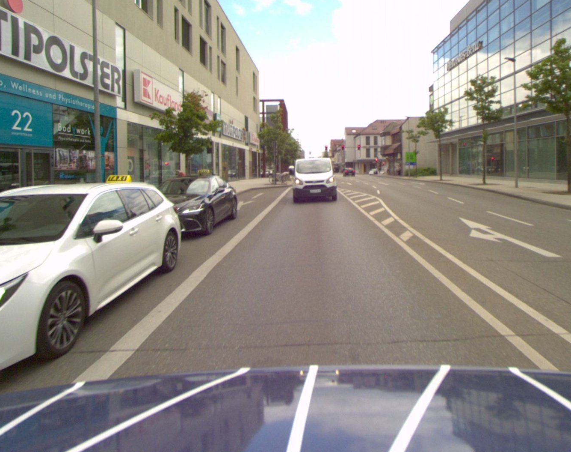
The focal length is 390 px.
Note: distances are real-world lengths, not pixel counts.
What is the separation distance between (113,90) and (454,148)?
40.4m

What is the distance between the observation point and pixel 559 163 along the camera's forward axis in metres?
24.6

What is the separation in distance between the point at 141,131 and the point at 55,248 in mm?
17037

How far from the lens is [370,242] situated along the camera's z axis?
27.8 feet

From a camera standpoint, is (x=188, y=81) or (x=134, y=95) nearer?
(x=134, y=95)

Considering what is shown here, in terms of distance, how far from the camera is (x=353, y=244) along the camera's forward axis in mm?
8436

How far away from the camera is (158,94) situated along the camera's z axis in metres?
20.1

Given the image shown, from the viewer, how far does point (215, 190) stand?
11160mm

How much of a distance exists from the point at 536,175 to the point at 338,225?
2385 cm

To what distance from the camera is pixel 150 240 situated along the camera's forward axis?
18.4ft

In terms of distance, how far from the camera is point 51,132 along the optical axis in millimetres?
13065

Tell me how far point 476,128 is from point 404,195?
2152 centimetres

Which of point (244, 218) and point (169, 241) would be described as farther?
point (244, 218)

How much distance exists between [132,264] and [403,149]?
57108 millimetres

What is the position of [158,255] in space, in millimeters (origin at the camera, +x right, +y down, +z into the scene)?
(-1789, 400, 5881)

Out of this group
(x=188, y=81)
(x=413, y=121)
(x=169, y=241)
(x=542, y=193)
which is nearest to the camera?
(x=169, y=241)

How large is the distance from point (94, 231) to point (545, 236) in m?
9.12

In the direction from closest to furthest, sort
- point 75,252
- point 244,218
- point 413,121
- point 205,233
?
point 75,252
point 205,233
point 244,218
point 413,121

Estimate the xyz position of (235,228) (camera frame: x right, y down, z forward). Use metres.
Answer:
(-1.37, 0.03, 11.38)

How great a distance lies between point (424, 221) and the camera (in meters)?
11.3

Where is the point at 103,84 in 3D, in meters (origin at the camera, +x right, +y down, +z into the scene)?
(-7.10, -5.58, 15.25)

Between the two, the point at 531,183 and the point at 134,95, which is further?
the point at 531,183

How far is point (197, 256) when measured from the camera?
799 centimetres
